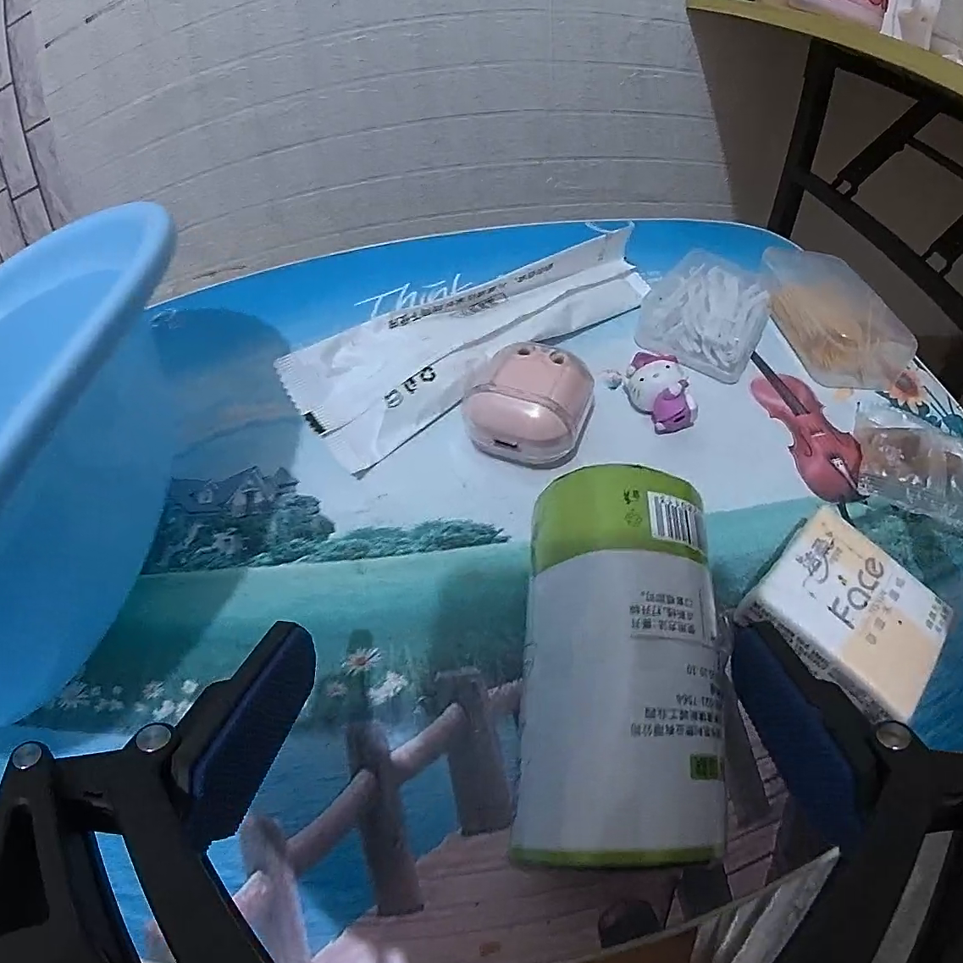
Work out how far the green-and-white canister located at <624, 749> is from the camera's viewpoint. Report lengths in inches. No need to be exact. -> Around 3 in.
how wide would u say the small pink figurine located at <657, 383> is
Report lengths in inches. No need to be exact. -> Around 1 in.
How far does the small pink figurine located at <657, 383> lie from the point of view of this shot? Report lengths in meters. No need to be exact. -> Around 0.19 m.
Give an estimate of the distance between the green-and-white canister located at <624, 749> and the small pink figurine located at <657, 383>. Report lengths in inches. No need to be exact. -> Around 6 in.
